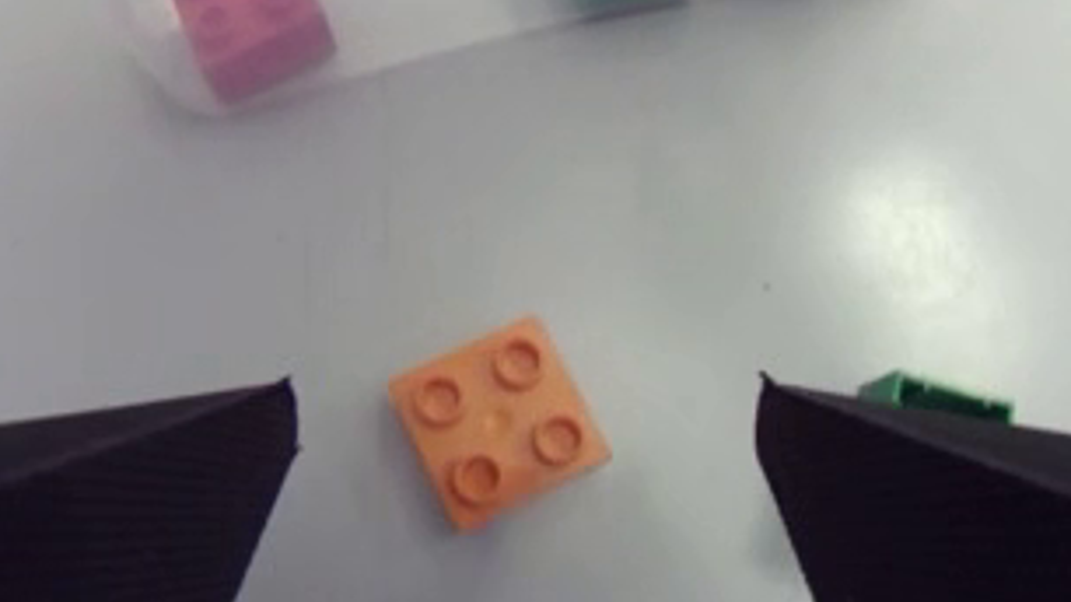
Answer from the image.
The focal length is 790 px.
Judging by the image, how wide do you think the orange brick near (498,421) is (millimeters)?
Best guess: 33 millimeters.
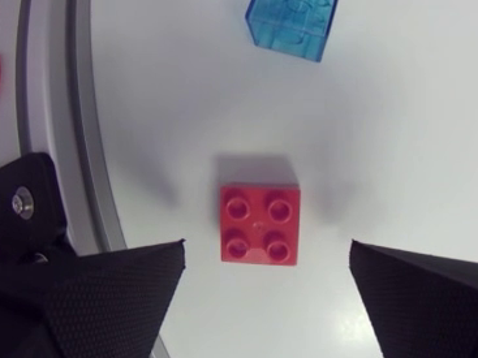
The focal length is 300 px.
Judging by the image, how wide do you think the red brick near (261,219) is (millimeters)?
Best guess: 32 millimeters.
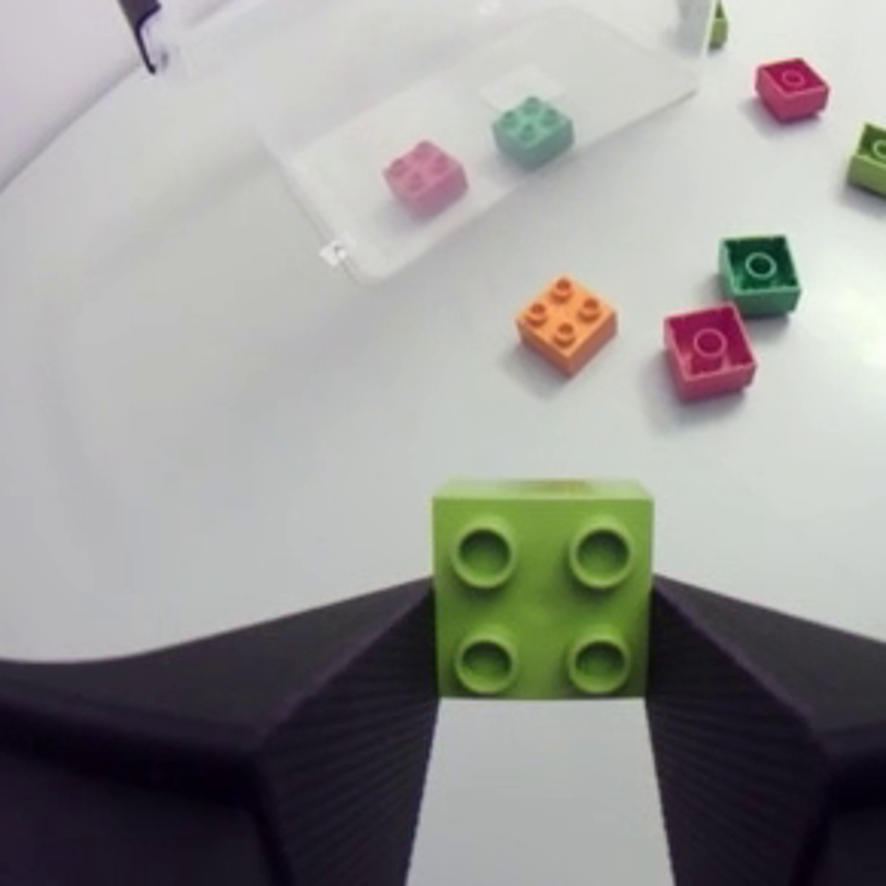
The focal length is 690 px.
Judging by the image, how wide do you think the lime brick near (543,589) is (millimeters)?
Best guess: 31 millimeters.
